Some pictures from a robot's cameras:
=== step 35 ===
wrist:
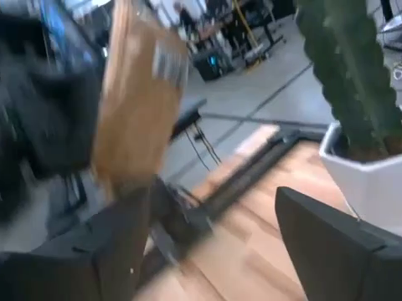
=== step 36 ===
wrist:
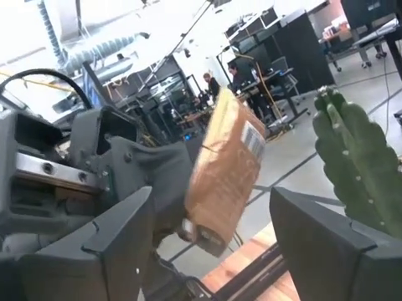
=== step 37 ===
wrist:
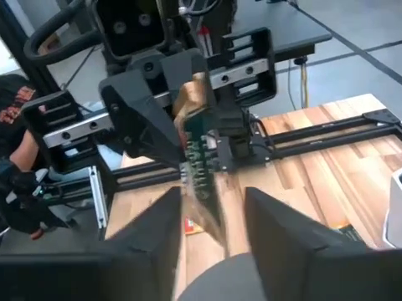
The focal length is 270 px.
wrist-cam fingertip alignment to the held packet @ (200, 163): 0.006 m to the left, 0.009 m up.
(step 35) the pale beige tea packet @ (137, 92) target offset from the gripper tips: 0.031 m to the left, 0.040 m up, 0.013 m forward.
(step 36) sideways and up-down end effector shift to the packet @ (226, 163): 0.007 m to the right, 0.005 m up.
